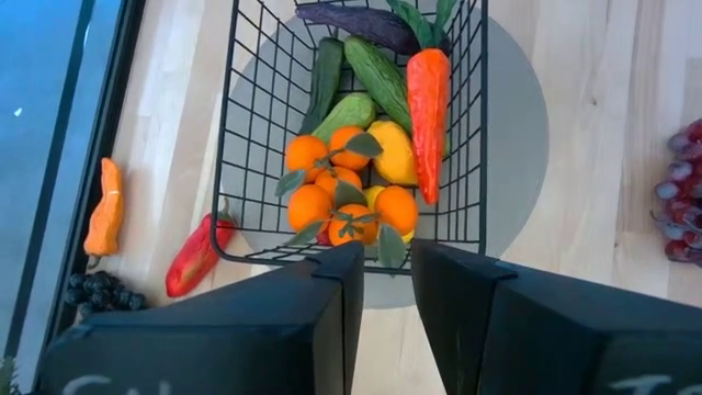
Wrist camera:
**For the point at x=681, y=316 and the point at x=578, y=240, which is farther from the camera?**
point at x=578, y=240

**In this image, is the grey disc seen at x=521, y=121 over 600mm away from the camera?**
No

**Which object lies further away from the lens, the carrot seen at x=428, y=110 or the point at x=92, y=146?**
point at x=92, y=146

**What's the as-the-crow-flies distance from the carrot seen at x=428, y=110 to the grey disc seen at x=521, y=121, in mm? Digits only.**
117

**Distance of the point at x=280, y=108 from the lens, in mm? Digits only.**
440

